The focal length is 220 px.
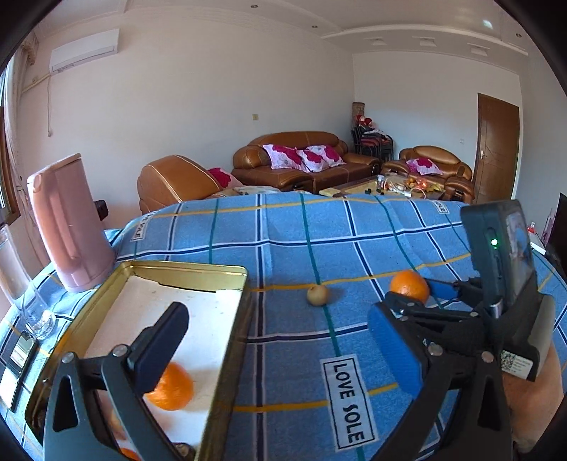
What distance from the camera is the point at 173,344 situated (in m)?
0.089

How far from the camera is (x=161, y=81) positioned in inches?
62.78

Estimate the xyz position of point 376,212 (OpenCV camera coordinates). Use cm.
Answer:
(17.9, -5.4, 35.9)

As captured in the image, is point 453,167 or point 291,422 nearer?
point 291,422

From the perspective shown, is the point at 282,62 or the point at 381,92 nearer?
the point at 282,62

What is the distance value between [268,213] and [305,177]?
1924 mm

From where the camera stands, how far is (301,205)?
1.220 feet

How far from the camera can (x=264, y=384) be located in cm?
16.6

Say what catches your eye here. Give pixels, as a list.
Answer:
- pink jug (74,227)
- gold tin (227,319)

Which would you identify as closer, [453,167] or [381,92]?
[453,167]

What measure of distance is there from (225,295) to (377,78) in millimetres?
4759

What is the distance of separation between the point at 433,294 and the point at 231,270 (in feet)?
0.755

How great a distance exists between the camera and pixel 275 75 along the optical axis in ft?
7.912

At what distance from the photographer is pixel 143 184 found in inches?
56.56

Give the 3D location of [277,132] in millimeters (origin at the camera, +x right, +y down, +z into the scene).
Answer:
(6, -1588, 2838)

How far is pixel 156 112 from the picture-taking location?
1.739 m

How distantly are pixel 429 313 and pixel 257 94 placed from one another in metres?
3.065

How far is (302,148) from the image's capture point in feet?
9.103
